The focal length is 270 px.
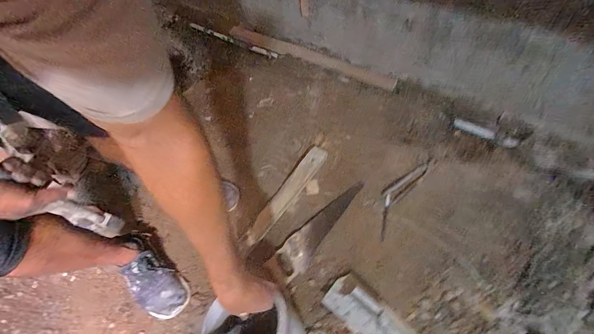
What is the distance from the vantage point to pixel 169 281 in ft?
2.433

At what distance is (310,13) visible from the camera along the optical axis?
1.161 meters

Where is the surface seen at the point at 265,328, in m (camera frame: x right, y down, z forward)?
(-0.069, 0.355, 0.589)

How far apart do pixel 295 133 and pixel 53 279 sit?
0.889m

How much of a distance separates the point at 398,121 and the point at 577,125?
25.04 inches

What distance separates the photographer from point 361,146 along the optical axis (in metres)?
0.958

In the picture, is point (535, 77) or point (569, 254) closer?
point (569, 254)

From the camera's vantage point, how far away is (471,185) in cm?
88.1

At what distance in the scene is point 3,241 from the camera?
44.0 centimetres

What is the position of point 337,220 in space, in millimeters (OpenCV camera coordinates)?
(128, 171, 848)

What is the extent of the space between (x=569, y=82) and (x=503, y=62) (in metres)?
0.217

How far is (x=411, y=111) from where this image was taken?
46.87 inches

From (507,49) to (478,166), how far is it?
464 mm

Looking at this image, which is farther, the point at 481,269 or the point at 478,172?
the point at 478,172

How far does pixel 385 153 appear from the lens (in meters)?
0.935

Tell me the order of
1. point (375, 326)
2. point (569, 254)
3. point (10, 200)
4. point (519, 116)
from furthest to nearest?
1. point (519, 116)
2. point (569, 254)
3. point (375, 326)
4. point (10, 200)

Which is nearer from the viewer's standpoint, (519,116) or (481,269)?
(481,269)

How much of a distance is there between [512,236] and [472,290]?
216 millimetres

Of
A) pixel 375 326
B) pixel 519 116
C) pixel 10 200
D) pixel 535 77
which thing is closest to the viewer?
pixel 10 200

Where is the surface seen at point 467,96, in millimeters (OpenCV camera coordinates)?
(771, -320, 1207)

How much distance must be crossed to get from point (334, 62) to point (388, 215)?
81.4 cm

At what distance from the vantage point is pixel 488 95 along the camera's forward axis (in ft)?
3.775

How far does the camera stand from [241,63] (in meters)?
1.263
